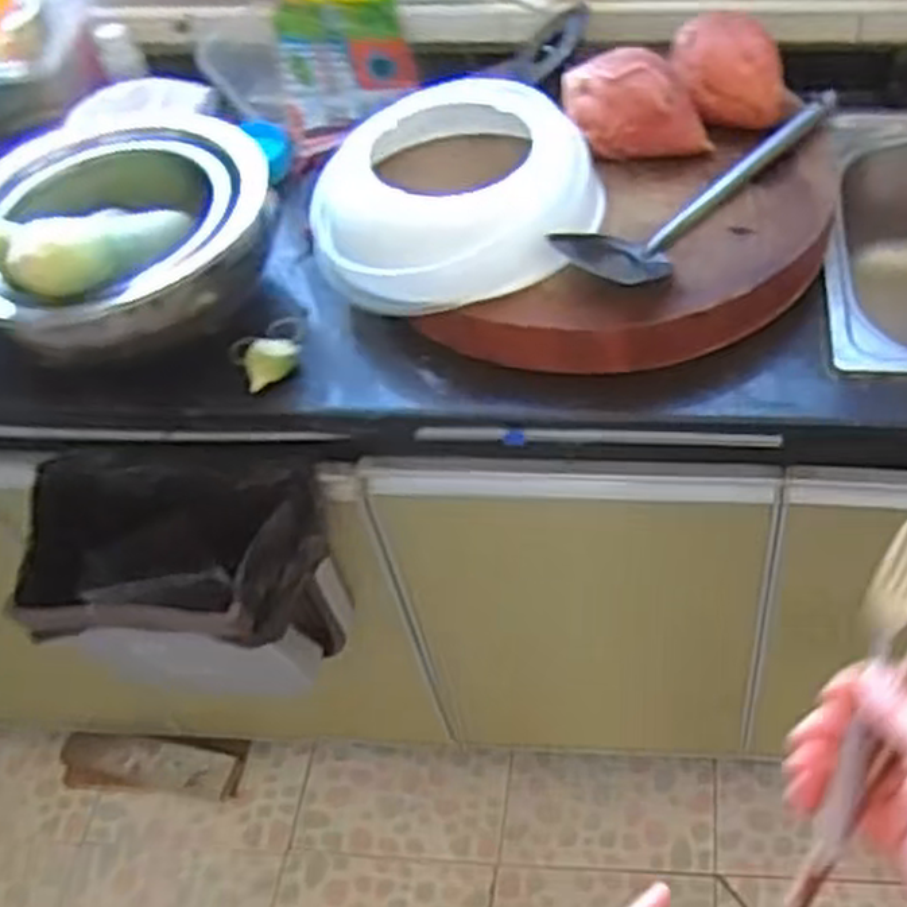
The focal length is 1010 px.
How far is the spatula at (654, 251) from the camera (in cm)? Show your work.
Edges: (551, 246), (837, 99)
Physical size ≈ 27.3 cm
Size in the image = √((837 − 551)² + (246 − 99)²) = 322 px
Distance from the camera = focal length × physical size / size in the image = 1010 × 27.3 / 322 = 85.6 cm
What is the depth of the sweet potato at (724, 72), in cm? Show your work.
Edges: (672, 69), (783, 69)
Physical size ≈ 10.0 cm
Size in the image = 783 − 672 = 111 px
Distance from the camera = focal length × physical size / size in the image = 1010 × 10.0 / 111 = 91.0 cm
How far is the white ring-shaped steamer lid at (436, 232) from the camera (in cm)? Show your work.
Edges: (310, 199), (606, 199)
Physical size ≈ 25.1 cm
Size in the image = 606 − 310 = 296 px
Distance from the camera = focal length × physical size / size in the image = 1010 × 25.1 / 296 = 85.6 cm
